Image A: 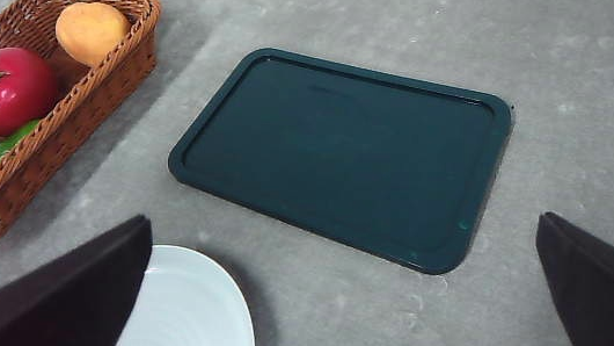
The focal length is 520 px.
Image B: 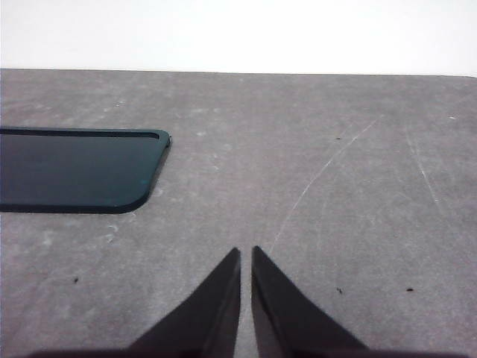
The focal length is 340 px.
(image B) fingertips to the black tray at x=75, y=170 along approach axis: 24.1 cm
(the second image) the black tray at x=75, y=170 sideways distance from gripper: 18.4 cm to the left
